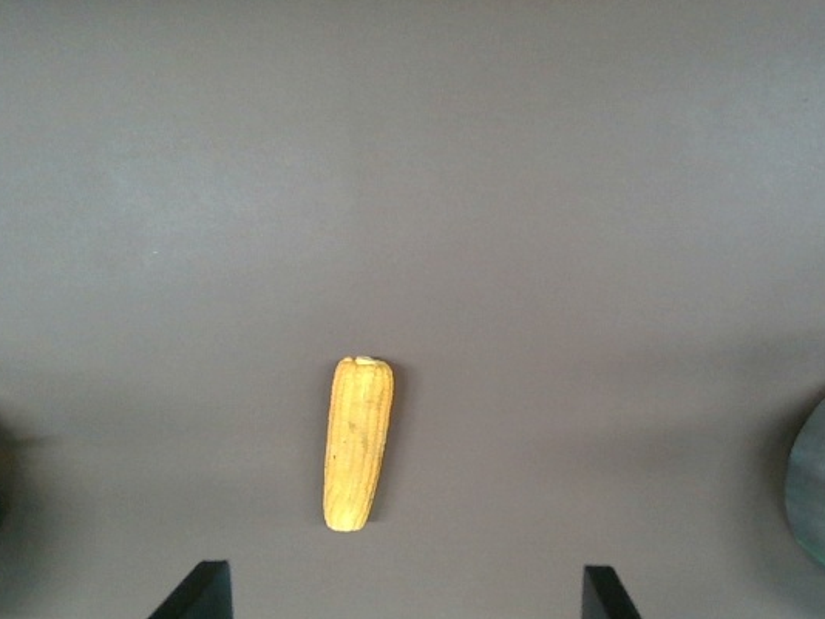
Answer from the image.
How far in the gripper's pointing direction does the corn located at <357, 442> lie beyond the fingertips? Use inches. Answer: Roughly 13.1 in.
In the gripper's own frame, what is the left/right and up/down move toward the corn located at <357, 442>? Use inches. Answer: 2.5 in to the left, 1.8 in down.
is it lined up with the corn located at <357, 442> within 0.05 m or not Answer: No.
